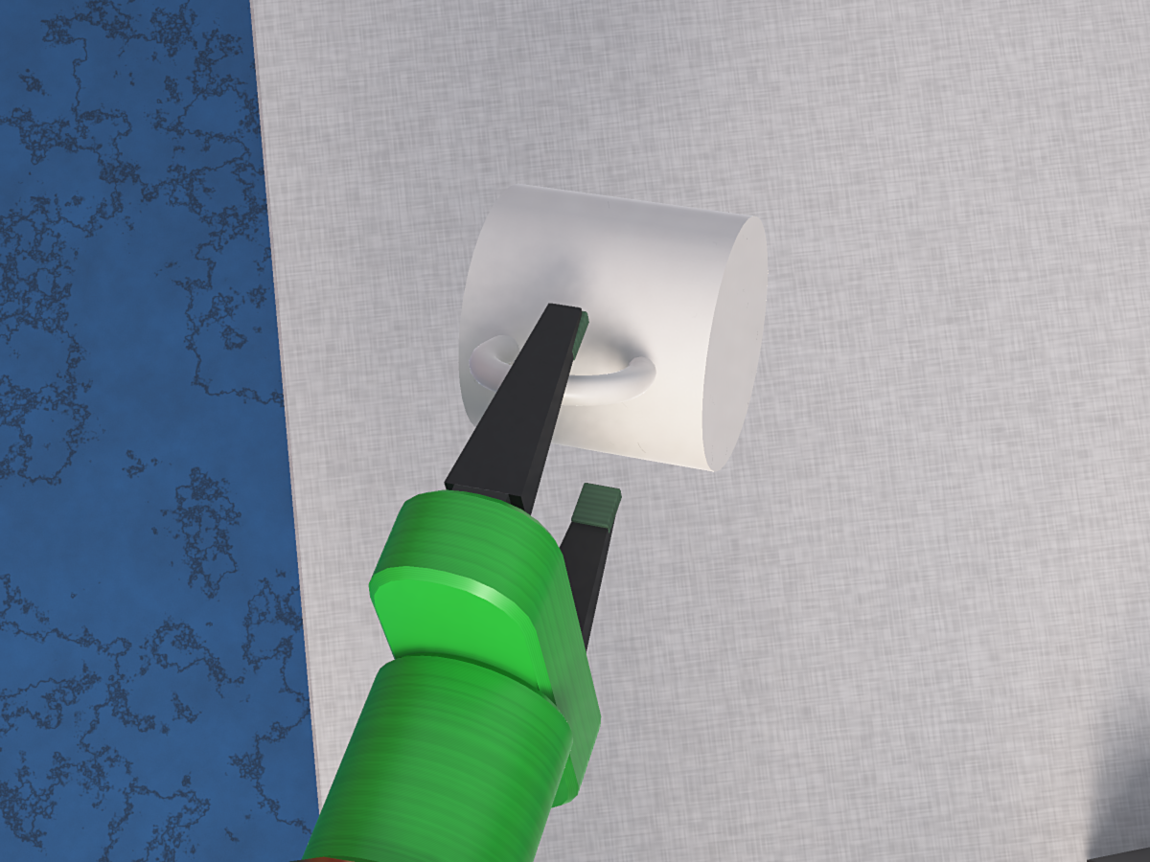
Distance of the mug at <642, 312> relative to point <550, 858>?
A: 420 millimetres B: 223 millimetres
A
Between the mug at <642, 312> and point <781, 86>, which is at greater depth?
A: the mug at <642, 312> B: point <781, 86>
B
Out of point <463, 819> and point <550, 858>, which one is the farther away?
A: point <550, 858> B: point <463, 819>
A
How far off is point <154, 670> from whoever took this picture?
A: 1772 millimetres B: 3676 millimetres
A
